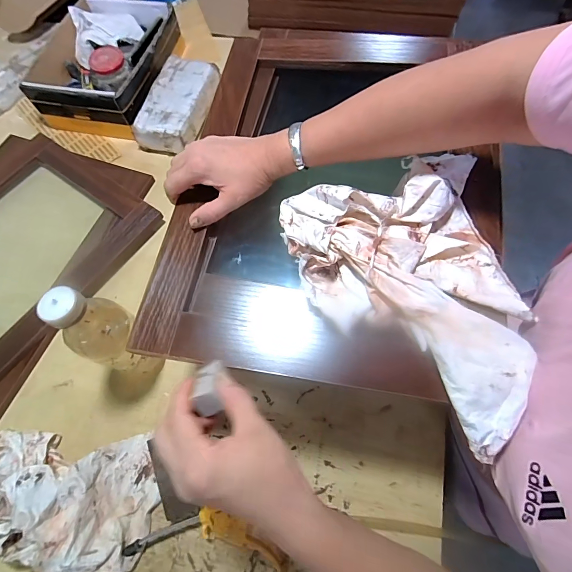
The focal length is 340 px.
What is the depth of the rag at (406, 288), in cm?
30.6
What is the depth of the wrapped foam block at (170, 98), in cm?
68.5
